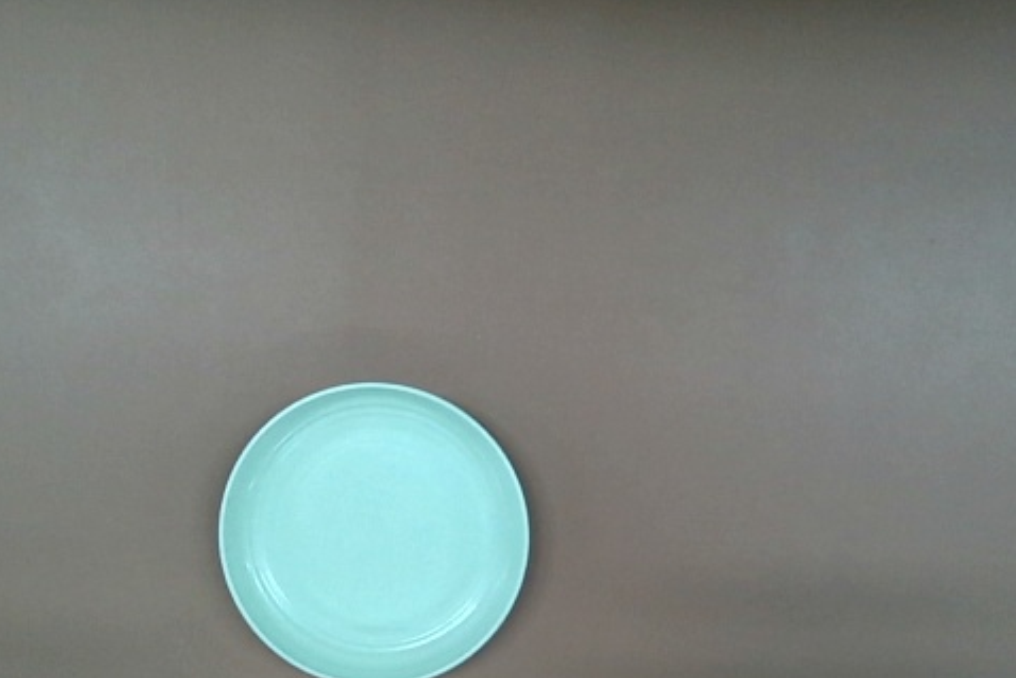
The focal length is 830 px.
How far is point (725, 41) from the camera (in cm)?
51.9
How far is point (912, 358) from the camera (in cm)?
53.7
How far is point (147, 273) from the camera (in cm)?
53.8
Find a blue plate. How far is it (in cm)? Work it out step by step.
Location: (370, 523)
Opposite edges: (219, 535), (528, 535)
Size in pixels = 528 - 219 = 309 px
Actual size ≈ 19.8 cm
Distance = focal length × actual size / size in pixels = 830 × 19.8 / 309 = 53.2 cm
